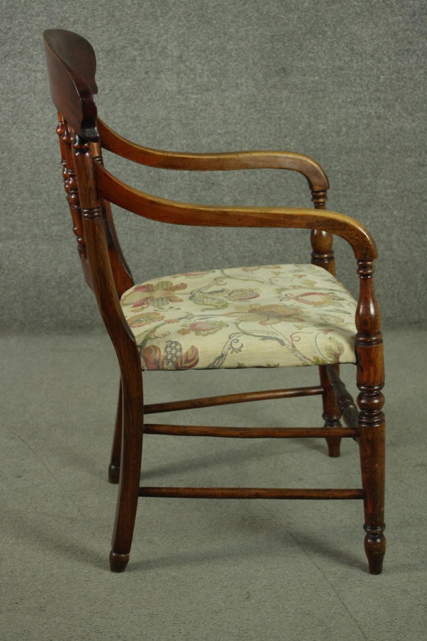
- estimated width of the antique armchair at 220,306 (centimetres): 50.4
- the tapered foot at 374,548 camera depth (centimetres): 214.7
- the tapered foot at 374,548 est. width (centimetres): 3.6
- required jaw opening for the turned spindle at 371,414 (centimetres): 4.1
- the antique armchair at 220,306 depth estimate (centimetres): 220.4
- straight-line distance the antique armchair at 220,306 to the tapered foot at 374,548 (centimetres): 52.9
